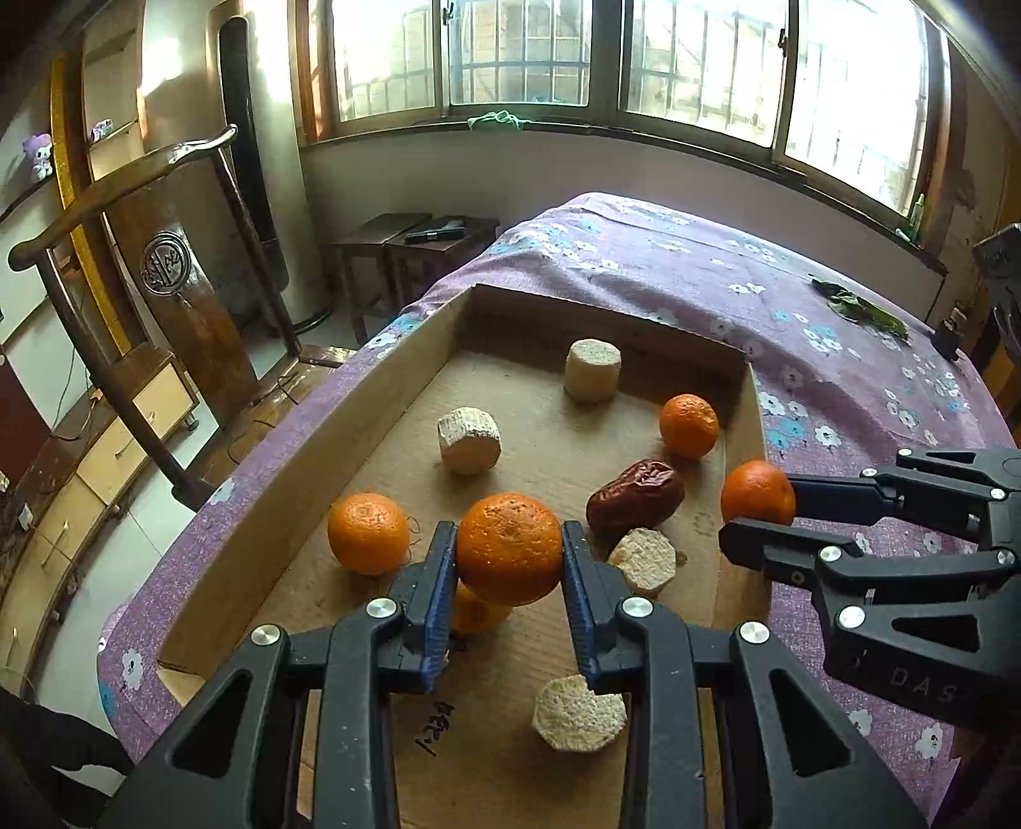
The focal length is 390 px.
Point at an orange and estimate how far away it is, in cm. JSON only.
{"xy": [508, 536], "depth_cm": 10.5}
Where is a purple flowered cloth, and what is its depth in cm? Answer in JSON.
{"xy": [845, 395], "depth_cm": 23.6}
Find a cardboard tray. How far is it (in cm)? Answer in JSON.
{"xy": [491, 349], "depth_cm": 27.2}
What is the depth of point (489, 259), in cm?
37.1
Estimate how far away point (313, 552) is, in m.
0.164
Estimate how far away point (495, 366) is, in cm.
26.1
